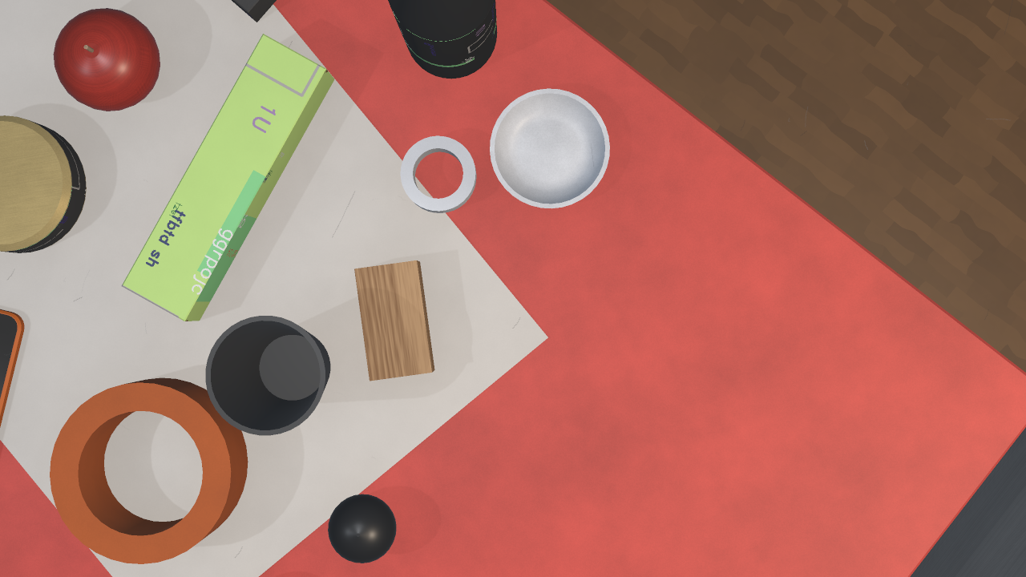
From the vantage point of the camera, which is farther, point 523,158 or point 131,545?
point 523,158

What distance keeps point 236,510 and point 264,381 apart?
0.282ft

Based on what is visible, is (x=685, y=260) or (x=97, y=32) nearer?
(x=97, y=32)

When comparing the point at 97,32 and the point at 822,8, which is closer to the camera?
the point at 97,32

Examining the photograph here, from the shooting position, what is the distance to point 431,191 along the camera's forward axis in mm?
804

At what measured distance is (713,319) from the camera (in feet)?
2.635

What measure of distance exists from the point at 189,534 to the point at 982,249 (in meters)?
1.186

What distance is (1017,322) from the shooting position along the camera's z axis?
5.246ft

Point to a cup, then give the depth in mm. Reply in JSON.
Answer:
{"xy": [266, 375], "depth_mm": 797}

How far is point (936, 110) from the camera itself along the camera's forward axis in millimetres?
1602

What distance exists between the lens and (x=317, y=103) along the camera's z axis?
792mm

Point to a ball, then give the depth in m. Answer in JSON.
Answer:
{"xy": [361, 528], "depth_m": 0.758}

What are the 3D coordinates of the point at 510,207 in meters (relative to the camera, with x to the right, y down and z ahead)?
(-0.001, -0.052, 0.804)

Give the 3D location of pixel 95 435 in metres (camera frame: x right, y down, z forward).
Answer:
(-0.258, 0.091, 0.764)

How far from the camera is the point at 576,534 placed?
31.55 inches

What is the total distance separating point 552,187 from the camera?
0.800 metres

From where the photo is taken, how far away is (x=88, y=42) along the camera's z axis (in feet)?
2.445

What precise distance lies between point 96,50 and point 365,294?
21.9 centimetres

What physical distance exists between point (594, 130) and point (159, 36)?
0.290m
